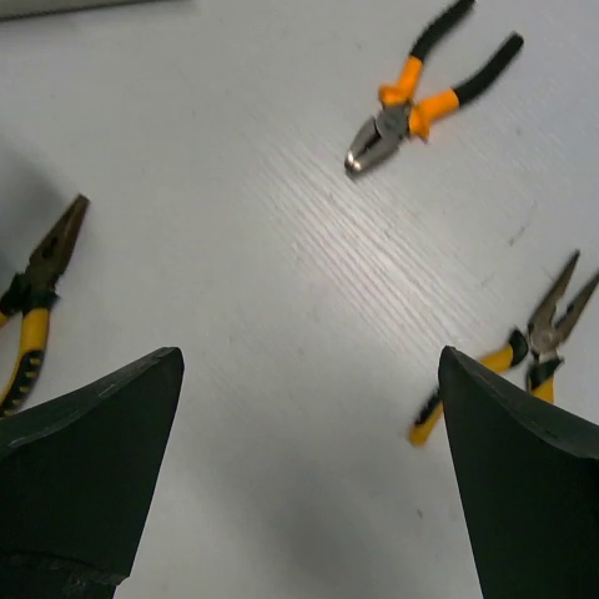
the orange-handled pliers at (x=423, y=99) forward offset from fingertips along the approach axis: 23 cm
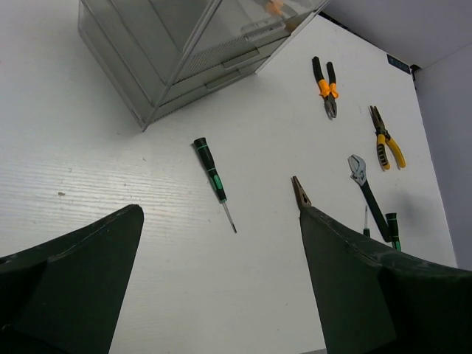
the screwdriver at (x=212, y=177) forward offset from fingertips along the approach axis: 19 cm
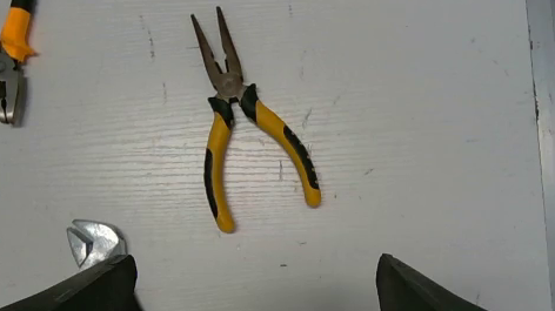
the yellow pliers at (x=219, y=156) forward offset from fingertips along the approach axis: 16 cm
